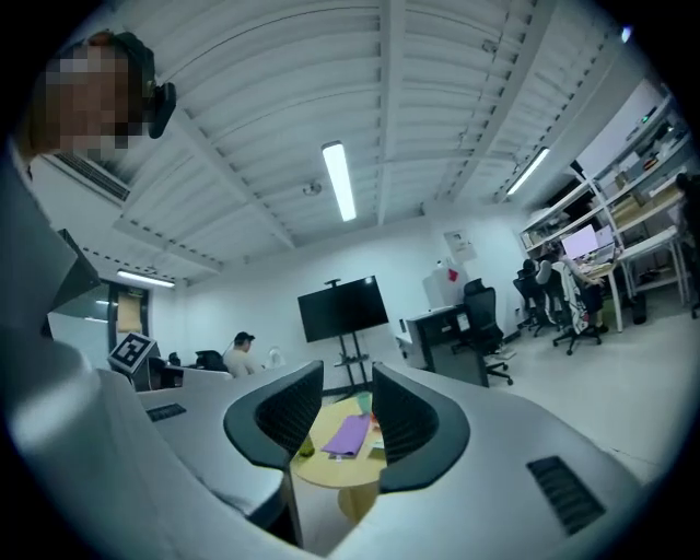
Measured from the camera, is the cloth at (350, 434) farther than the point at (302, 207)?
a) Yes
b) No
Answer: b
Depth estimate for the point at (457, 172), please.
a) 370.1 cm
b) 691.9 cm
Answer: a
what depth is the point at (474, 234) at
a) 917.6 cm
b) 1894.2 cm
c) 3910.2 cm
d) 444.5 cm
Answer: d
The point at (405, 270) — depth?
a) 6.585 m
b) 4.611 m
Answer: b
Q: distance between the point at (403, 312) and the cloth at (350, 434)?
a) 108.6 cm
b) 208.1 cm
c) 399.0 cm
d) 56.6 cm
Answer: c
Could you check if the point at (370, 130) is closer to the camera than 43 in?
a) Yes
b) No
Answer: b
